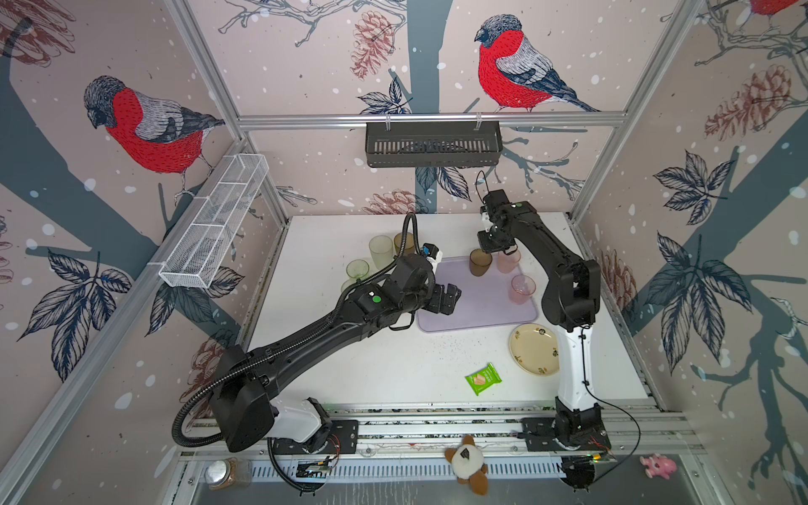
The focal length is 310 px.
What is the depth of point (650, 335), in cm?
89.9
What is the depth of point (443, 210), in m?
1.248
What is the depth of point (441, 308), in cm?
67.1
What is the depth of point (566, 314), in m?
0.595
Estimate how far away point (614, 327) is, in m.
0.940
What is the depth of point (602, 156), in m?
1.044
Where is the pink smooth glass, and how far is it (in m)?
(519, 293), 0.922 m
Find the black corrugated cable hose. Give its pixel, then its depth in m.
(395, 261), 0.583 m
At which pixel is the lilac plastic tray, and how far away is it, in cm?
(485, 301), 98.5 cm
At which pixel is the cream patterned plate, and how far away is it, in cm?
(533, 347), 87.3 cm
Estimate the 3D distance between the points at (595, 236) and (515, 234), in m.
0.602
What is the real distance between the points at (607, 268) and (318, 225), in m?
1.077
